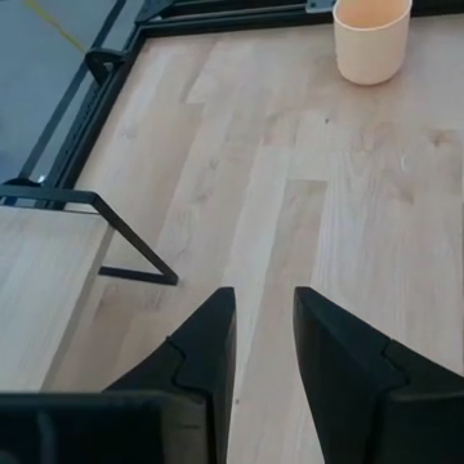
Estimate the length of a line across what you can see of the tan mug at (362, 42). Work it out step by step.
Physical size ≈ 8.2 cm
Endpoints: (335, 42), (406, 42)
Apparent size = 406 − 335 = 71 px
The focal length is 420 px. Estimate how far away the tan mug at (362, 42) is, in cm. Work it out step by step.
Distance from the camera = focal length × physical size ÷ apparent size = 420 × 8.2 ÷ 71 = 48.5 cm
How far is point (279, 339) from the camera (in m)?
0.409
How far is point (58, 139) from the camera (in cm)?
201.5
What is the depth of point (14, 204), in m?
0.392
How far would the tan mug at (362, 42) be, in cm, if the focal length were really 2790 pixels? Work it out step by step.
Distance from the camera = focal length × physical size ÷ apparent size = 2790 × 8.2 ÷ 71 = 322.2 cm
